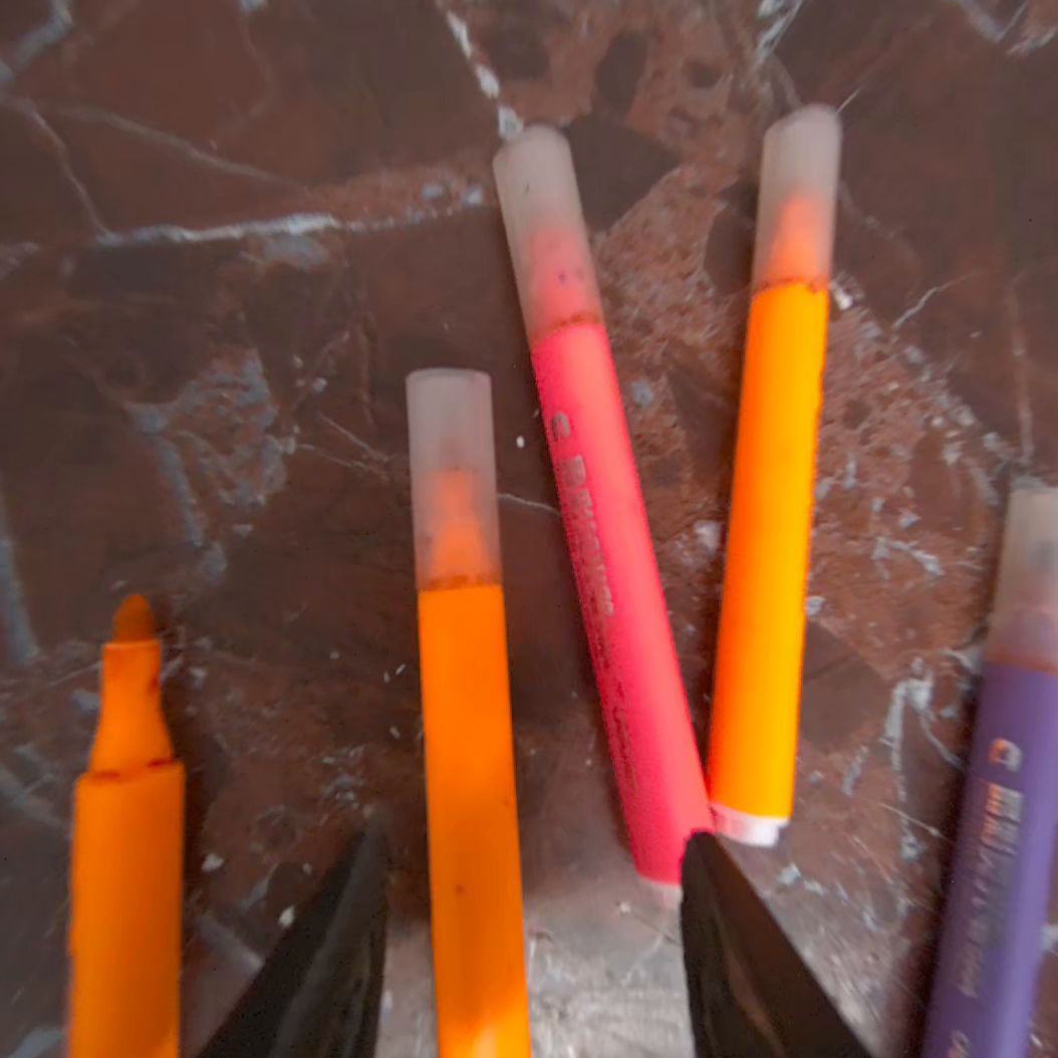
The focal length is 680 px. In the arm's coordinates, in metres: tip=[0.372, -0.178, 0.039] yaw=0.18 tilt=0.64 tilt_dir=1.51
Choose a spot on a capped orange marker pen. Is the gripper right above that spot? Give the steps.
Capped orange marker pen: pixel (471, 723)
Where the gripper would land: (509, 835)
Gap right in the picture ≈ -0.007 m
Gap up in the picture ≈ 0.017 m
Picture right, in the arm's axes = (cos(yaw), sin(yaw)) = (cos(0.18), sin(0.18)) = (0.984, 0.179)
Picture up, in the arm's axes = (-sin(yaw), cos(yaw)) = (-0.179, 0.984)
Move = gap right × picture right + gap up × picture up = -0.007 × (0.984, 0.179) + 0.017 × (-0.179, 0.984) = (-0.010, 0.015) m
Goal = tip + move = (0.372, -0.178) + (-0.010, 0.015) = (0.362, -0.163) m
Distance to move = √((-0.010)² + 0.015²) = 0.018 m
Lined up (within 0.02 m)? 0.018 < 0.02, so yes
